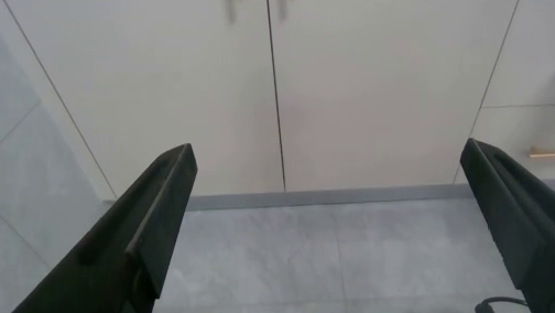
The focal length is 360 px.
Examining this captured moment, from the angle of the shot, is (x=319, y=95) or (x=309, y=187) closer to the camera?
(x=319, y=95)

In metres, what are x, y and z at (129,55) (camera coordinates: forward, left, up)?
(0.644, 0.254, 0.174)

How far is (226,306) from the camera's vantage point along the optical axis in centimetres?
81.3

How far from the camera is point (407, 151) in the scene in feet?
2.64

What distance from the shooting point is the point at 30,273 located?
2.068 feet

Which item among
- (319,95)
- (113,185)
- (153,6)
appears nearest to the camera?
(153,6)

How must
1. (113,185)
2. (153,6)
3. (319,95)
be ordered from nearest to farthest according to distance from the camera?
(153,6) → (319,95) → (113,185)

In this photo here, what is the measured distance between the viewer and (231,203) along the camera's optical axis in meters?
1.00

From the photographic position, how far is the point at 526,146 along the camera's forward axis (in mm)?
798

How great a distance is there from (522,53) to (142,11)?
67.9 centimetres

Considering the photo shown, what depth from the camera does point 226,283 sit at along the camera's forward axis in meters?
0.85

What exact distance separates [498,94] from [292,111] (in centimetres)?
42.4

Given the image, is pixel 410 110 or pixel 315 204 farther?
pixel 315 204

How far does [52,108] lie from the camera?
2.334 feet

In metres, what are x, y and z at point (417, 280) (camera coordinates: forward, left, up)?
(0.816, -0.337, -0.296)

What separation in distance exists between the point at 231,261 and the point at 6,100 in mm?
559

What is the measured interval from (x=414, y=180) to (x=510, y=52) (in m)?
0.36

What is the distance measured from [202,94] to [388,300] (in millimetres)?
607

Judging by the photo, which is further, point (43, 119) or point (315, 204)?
point (315, 204)

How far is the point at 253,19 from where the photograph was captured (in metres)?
0.60

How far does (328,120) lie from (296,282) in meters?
0.39

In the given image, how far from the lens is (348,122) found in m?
0.75

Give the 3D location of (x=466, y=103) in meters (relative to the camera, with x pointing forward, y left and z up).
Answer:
(0.715, -0.395, 0.112)
